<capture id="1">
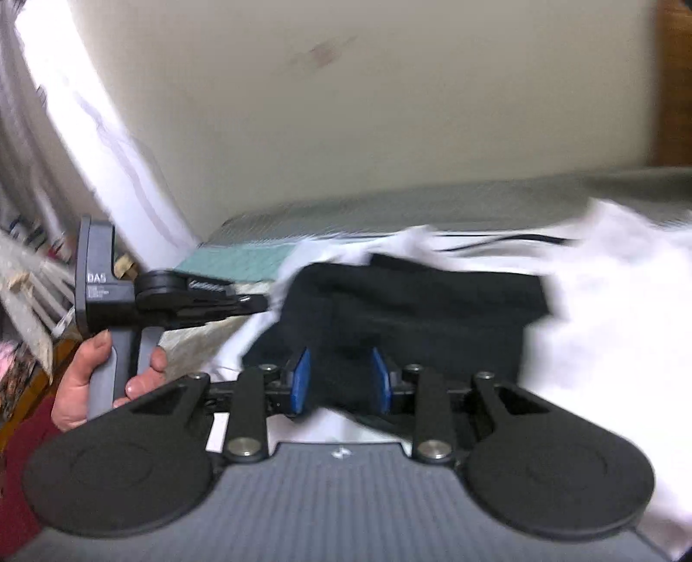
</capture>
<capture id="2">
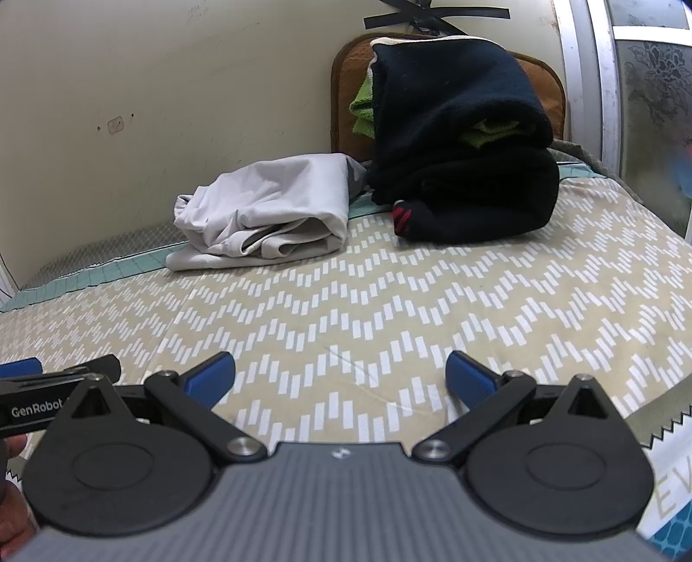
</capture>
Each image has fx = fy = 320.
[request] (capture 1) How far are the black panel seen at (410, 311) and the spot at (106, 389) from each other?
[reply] 20.7 cm
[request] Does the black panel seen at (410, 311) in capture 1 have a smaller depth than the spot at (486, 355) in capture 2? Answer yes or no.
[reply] No
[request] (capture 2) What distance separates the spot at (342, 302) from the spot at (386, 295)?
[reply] 2.7 cm
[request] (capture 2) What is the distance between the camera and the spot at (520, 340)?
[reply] 14.1 cm
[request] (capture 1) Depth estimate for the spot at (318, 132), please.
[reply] 36.5 cm
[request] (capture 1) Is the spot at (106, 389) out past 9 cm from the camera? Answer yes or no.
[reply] Yes
